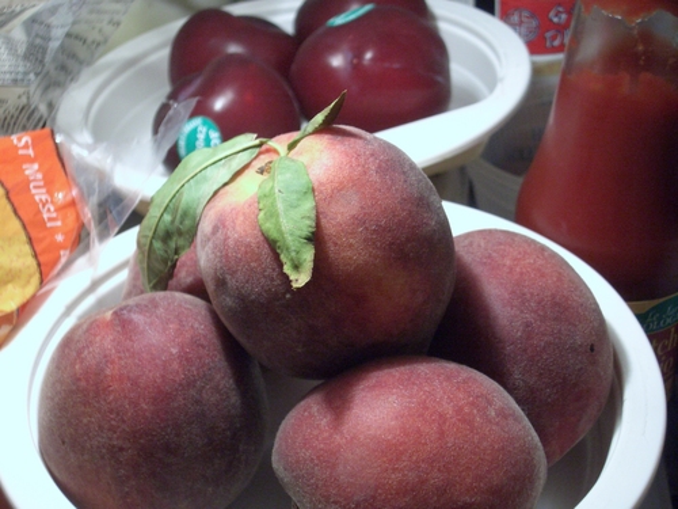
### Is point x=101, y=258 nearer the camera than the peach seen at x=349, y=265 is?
no

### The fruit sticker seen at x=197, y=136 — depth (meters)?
0.461m

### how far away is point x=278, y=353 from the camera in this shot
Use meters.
0.296m

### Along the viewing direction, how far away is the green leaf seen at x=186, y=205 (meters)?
0.307m

